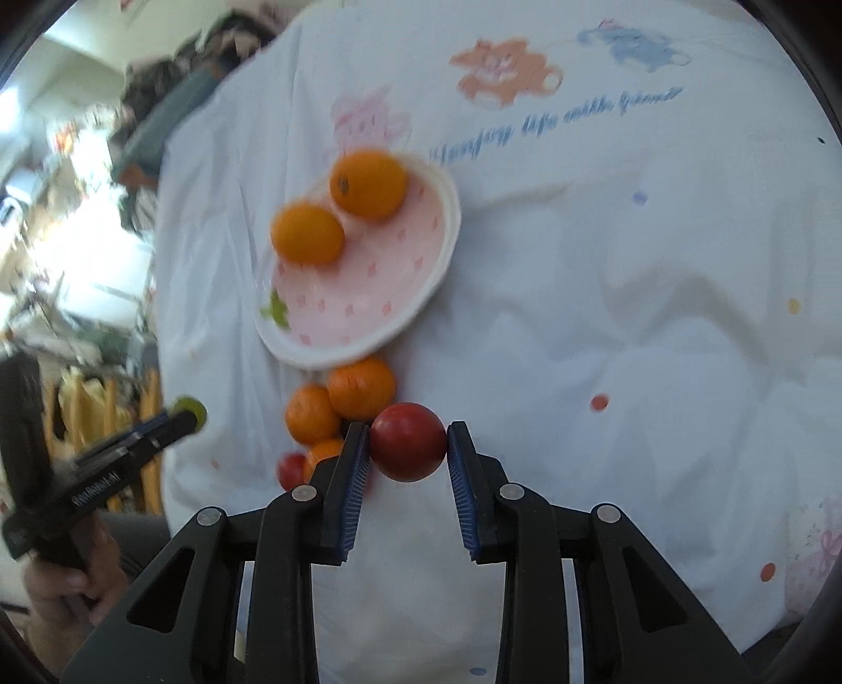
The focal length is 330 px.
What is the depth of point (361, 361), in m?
0.202
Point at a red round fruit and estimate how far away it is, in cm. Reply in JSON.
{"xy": [408, 442], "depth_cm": 11.6}
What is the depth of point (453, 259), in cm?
21.1
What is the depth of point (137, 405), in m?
1.405
